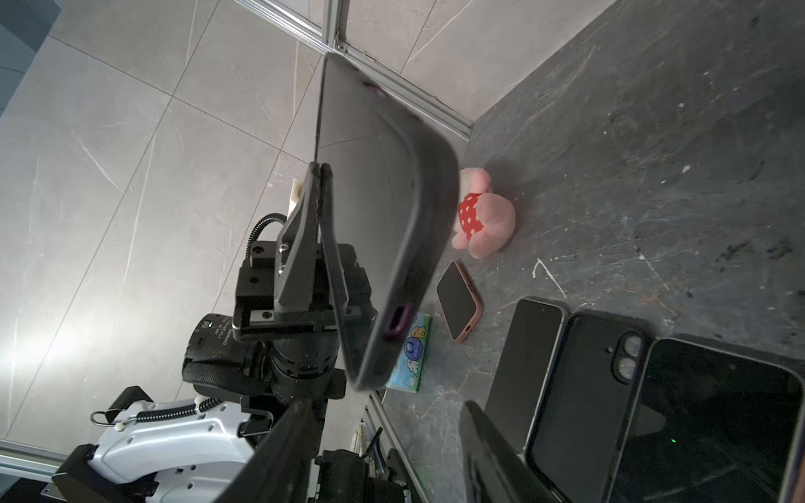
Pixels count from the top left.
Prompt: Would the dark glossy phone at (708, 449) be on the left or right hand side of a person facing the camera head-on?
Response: Left.

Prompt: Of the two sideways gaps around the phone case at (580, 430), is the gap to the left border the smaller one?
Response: No.

